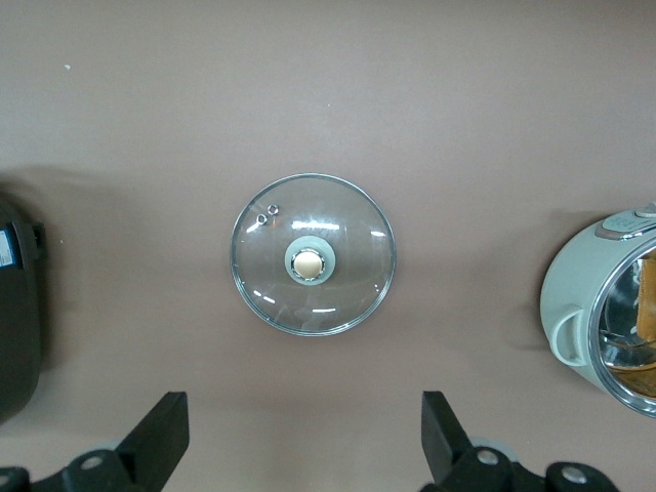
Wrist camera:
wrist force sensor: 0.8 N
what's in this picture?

A round clear lid lies on a plain beige-grey surface, with a black appliance partly in view at left, a pale green one at right, and two black gripper fingers at the bottom.

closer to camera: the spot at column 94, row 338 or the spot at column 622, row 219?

The spot at column 622, row 219.

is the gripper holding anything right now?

No, it's empty

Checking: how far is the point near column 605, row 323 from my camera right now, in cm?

49.7 cm.

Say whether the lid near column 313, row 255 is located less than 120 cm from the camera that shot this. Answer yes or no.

Yes.

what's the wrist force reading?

0.8 N

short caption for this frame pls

Glass lid between two appliances

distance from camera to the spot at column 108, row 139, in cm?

55.8 cm.

